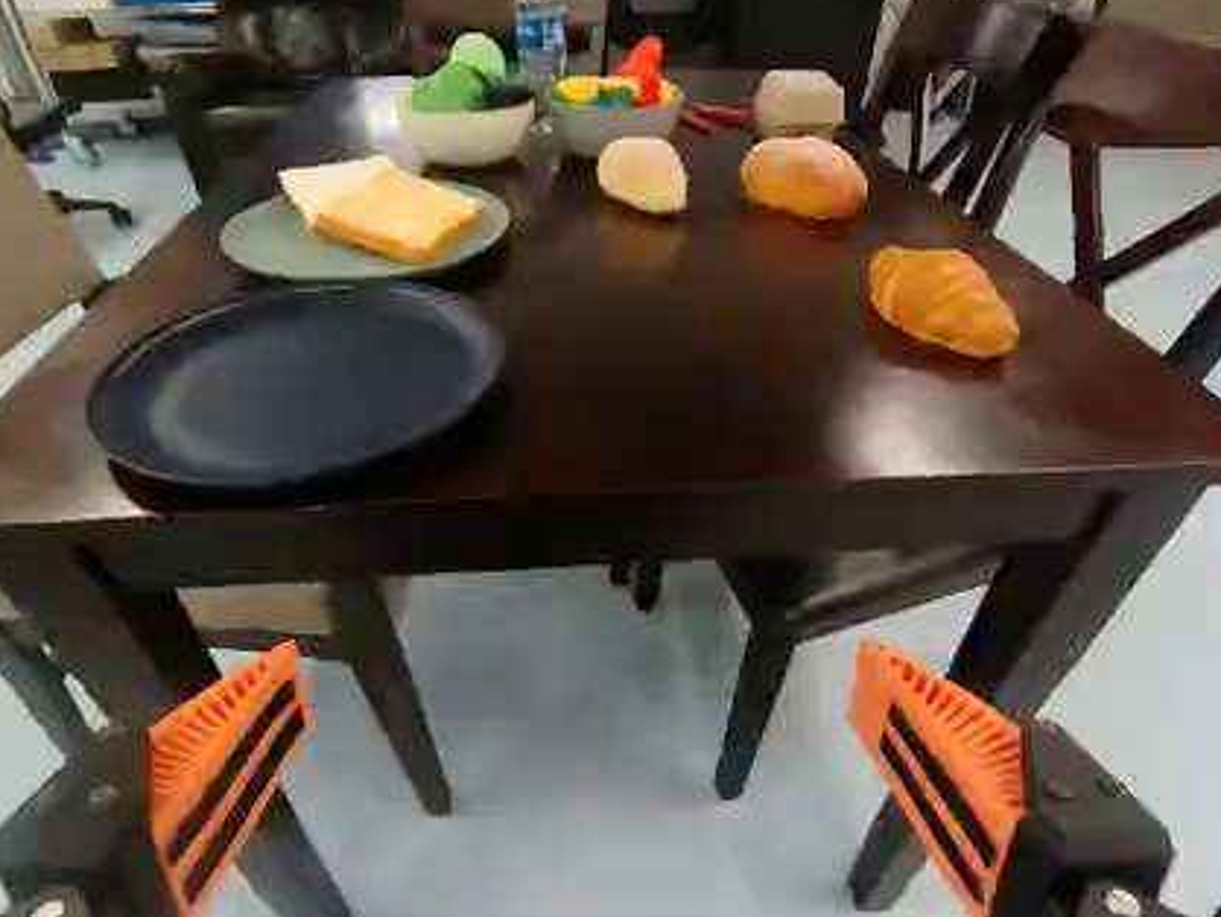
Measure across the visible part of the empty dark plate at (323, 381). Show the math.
Real size ≈ 23.5 cm
Opposite edges: (90, 412), (504, 357)
Apparent size = √((504 − 90)² + (412 − 357)²) = 418 px
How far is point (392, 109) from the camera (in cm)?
98.4
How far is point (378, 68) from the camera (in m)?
2.48
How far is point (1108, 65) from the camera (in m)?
0.75
